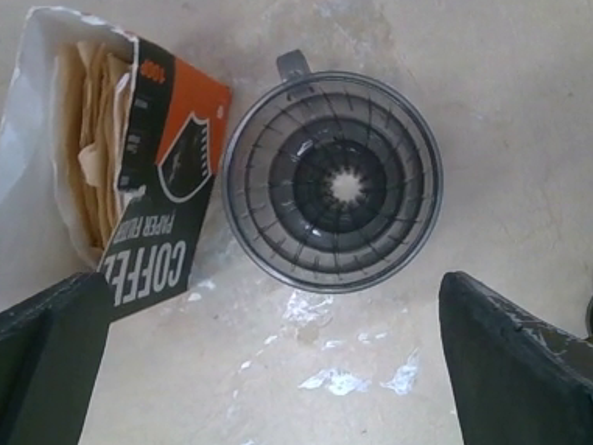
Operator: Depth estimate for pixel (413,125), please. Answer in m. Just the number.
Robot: 0.282
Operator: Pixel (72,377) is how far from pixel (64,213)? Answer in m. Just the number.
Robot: 0.198
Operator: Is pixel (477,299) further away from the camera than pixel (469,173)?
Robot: no
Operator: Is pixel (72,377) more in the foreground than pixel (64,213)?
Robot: yes
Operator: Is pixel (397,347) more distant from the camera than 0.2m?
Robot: yes
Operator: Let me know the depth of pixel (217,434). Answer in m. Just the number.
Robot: 0.386
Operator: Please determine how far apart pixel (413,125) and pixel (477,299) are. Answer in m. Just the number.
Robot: 0.174
